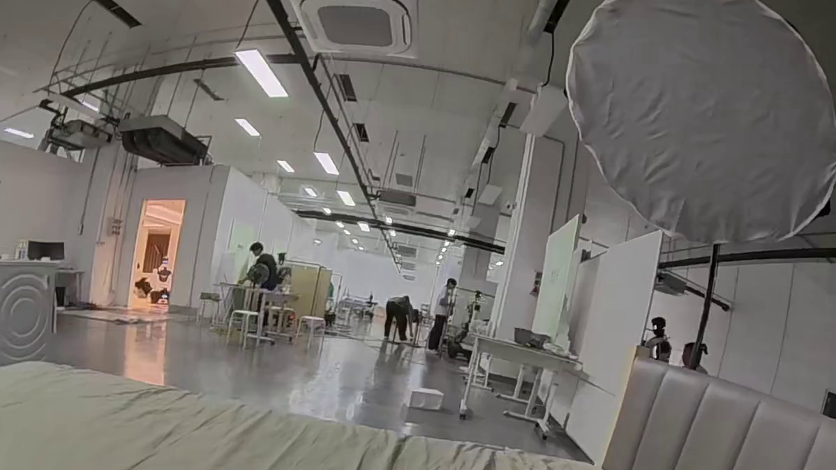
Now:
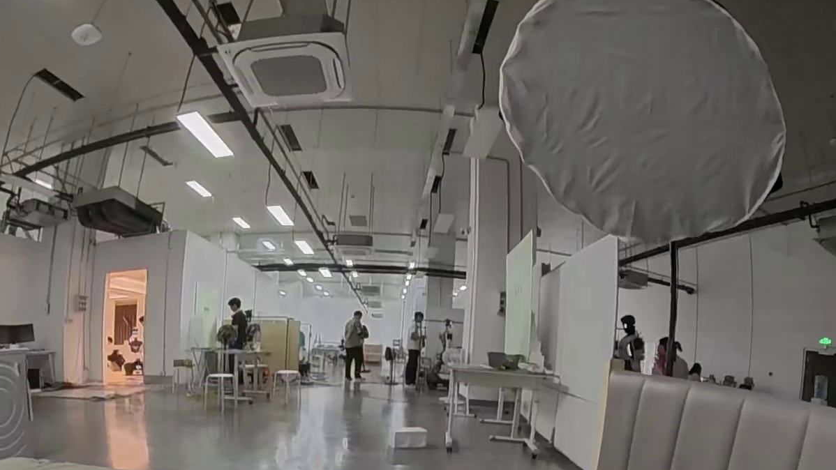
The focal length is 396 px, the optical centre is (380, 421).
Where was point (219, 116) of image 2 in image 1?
[278, 56]
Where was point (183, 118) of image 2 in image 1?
[242, 55]
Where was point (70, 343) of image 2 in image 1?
[99, 265]
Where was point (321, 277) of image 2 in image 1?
[358, 231]
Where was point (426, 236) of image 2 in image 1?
[470, 205]
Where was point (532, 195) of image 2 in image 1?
[583, 181]
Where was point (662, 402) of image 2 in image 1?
[681, 392]
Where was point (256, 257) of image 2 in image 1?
[296, 202]
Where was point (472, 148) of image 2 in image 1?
[529, 124]
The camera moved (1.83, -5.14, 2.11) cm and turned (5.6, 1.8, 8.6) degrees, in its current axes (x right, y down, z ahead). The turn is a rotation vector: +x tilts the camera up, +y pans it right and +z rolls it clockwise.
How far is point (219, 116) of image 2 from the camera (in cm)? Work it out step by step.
In image 1: (278, 56)
Lens distortion: too large to triangulate
Estimated depth ≈ 357.7 cm
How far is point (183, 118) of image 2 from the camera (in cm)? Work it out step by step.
In image 1: (242, 55)
Lens distortion: too large to triangulate
Estimated depth ≈ 317.3 cm
